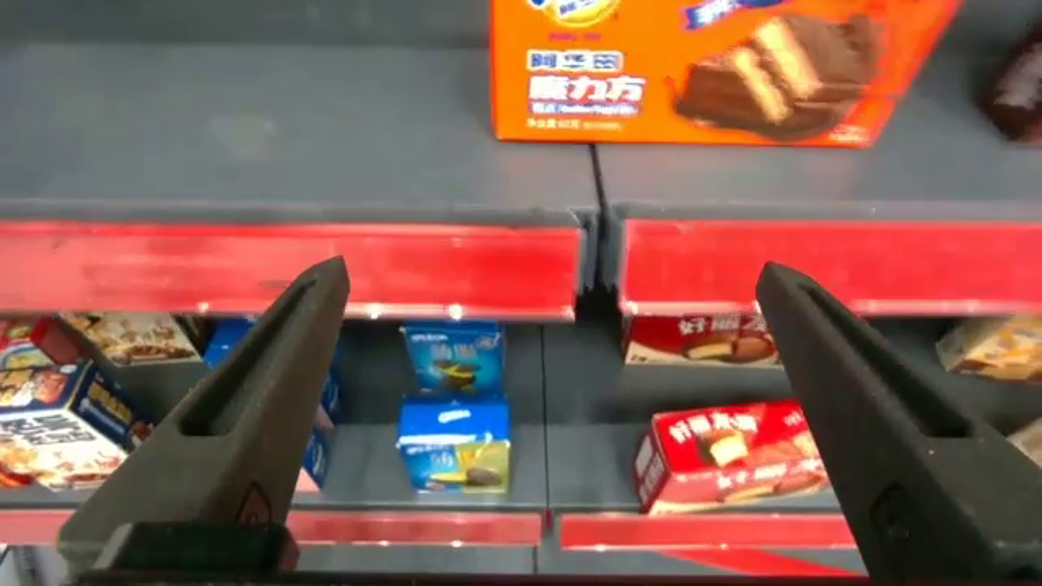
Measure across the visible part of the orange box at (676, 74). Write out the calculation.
Actual size ≈ 17.8 cm
Edges: (492, 74), (915, 74)
Size in pixels = 915 - 492 = 423 px
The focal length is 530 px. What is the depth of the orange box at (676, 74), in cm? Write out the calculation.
Depth = focal length * actual size / size in pixels = 530 * 17.8 / 423 = 22.3 cm
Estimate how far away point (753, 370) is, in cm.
65.8
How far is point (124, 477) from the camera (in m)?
0.069
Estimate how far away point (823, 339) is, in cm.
9.7
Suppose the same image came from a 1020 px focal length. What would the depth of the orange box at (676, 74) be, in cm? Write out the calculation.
Depth = focal length * actual size / size in pixels = 1020 * 17.8 / 423 = 42.9 cm
